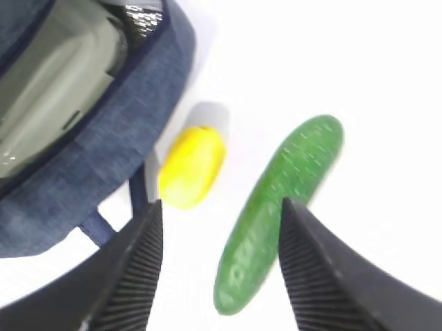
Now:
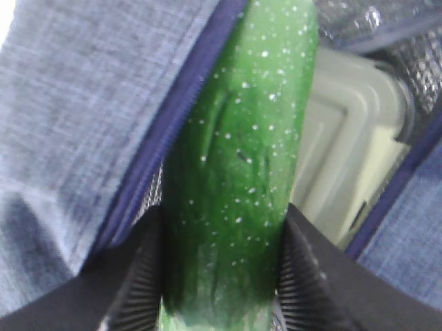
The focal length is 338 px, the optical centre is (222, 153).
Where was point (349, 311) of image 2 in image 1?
on the gripper
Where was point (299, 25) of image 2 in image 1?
out of view
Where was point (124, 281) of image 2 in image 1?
on the gripper
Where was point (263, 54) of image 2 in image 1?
out of view
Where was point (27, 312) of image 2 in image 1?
on the gripper
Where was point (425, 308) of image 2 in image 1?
on the gripper
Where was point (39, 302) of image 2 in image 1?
on the gripper
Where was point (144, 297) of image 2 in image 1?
on the gripper
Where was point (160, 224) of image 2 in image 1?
on the gripper
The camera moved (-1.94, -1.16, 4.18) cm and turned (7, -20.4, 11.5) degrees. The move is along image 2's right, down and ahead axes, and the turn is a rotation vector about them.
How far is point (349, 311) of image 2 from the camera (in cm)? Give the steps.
In image 1: it moves with the camera, so can't triangulate
Depth by eye ~ 6.0 cm
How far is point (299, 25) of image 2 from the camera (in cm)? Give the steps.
In image 1: out of view, so can't triangulate
Depth by eye ~ 8.9 cm
